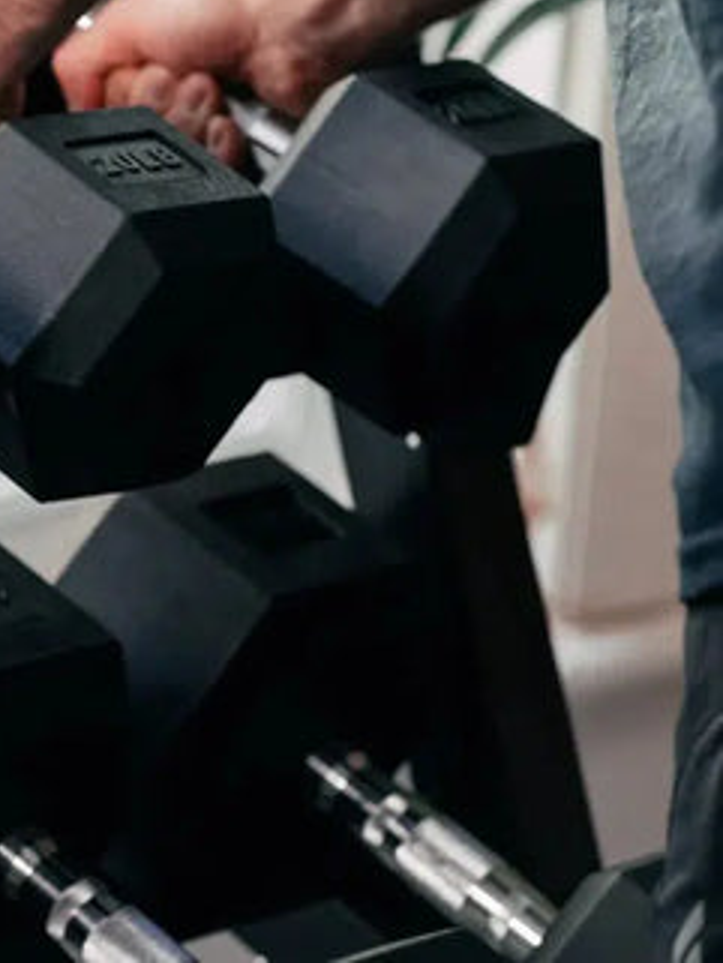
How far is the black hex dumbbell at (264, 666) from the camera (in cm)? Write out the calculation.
Edges: (240, 458), (240, 923)
Physical size ≈ 13.1 cm
Size in pixels = 923 − 458 = 465 px
Focal length ≈ 6790 px
Distance from the camera = focal length × physical size ÷ size in pixels = 6790 × 13.1 ÷ 465 = 191.3 cm
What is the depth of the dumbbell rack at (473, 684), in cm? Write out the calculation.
Edges: (451, 447), (550, 899)
Physical size ≈ 13.1 cm
Size in pixels = √((550 − 451)² + (899 − 447)²) = 463 px
Distance from the camera = focal length × physical size ÷ size in pixels = 6790 × 13.1 ÷ 463 = 192.1 cm
